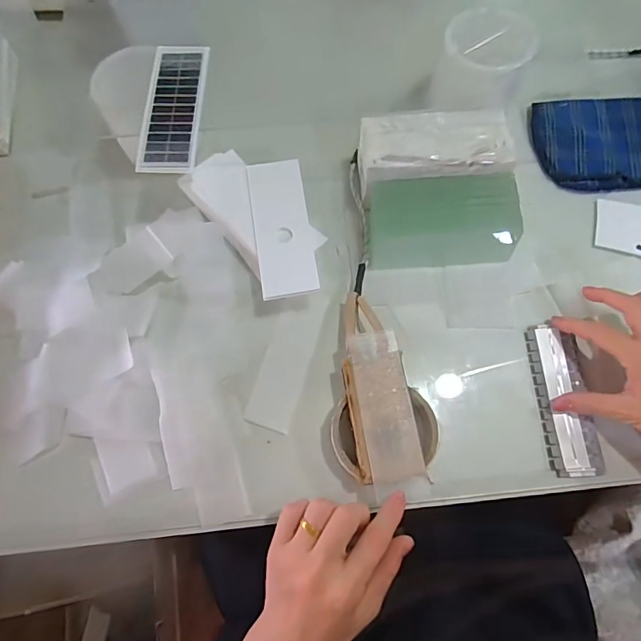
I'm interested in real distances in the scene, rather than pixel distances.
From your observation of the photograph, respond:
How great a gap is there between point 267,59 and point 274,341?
0.44 meters

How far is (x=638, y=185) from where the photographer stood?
46.5 cm

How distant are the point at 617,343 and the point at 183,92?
448mm

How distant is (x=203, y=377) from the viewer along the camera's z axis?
39.6 centimetres

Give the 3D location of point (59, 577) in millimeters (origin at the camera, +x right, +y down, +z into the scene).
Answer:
(-349, 344, 581)

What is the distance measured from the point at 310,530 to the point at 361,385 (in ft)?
0.39

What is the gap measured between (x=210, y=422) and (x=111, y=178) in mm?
301

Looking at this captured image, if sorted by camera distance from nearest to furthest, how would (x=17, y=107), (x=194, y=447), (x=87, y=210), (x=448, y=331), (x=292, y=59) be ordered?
(x=194, y=447), (x=448, y=331), (x=87, y=210), (x=17, y=107), (x=292, y=59)

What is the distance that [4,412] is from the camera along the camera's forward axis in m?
0.39

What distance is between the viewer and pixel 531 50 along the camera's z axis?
420 mm

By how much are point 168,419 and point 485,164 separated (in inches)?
14.65

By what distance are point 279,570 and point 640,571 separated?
795mm

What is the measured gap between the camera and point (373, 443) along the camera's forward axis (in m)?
0.35

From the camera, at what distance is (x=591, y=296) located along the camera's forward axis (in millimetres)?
406

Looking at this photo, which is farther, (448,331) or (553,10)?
(553,10)

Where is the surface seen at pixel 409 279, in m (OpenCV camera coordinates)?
(0.088, -0.040, 0.429)

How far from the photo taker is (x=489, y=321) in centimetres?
42.4

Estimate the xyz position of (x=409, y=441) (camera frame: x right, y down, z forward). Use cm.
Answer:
(7.2, 9.9, 35.4)

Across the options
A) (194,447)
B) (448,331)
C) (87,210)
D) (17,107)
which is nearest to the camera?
(194,447)

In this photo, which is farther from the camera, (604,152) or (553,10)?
(553,10)

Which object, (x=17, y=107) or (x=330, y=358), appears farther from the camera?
(x=17, y=107)

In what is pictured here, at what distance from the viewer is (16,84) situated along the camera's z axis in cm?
52.1

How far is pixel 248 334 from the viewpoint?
1.384ft
